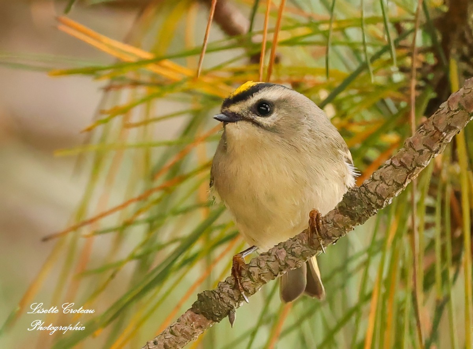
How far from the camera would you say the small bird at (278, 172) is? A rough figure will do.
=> 27 centimetres
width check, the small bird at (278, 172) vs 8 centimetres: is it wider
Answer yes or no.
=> no
